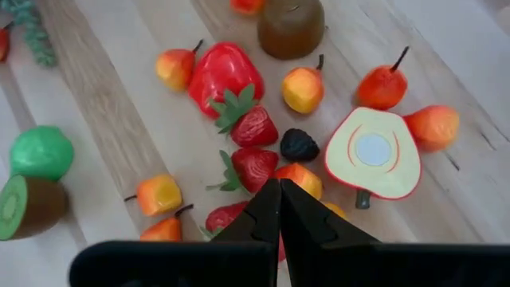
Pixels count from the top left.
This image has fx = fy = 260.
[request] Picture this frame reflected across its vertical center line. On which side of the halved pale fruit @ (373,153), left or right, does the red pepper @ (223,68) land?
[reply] right
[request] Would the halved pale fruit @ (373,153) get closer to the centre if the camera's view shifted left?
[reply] no
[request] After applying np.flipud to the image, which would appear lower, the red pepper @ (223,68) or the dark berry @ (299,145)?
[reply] the red pepper
